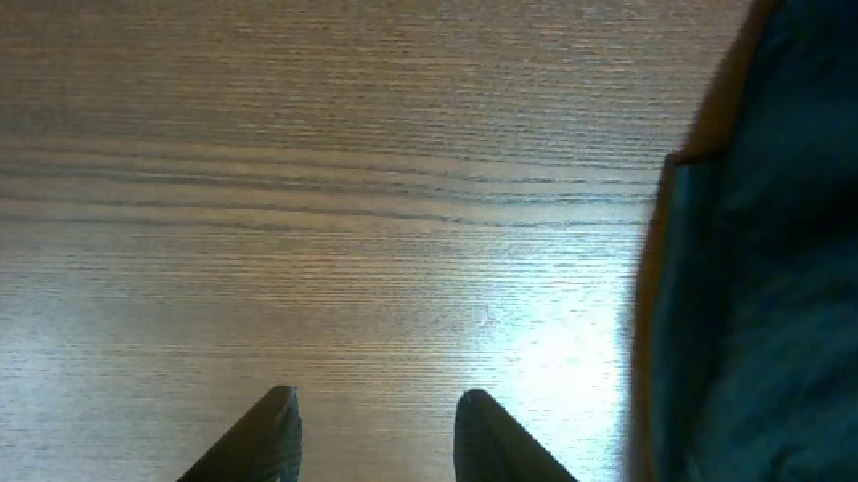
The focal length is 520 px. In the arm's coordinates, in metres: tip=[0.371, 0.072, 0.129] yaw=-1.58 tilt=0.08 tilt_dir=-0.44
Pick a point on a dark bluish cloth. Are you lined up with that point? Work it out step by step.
Dark bluish cloth: at (775, 307)
Spot straight below the gripper: (366, 192)
Gap right in the picture: about 0.160 m
Gap up in the picture: about -0.035 m
Picture right, in the arm's axes = (cos(yaw), sin(yaw)) = (cos(-1.58), sin(-1.58)) = (-0.009, -1.000)
Picture up, in the arm's axes = (-sin(yaw), cos(yaw)) = (1.000, -0.009)
Move = gap right * picture right + gap up * picture up = 0.160 * (-0.009, -1.000) + (-0.035) * (1.000, -0.009) = (-0.036, -0.160) m
New position = tip + move = (0.371, 0.072) + (-0.036, -0.160) = (0.335, -0.088) m
Distance to move = sqrt((-0.036)^2 + (-0.160)^2) = 0.164 m
Lined up (within 0.02 m)? 0.164 >= 0.02, so no
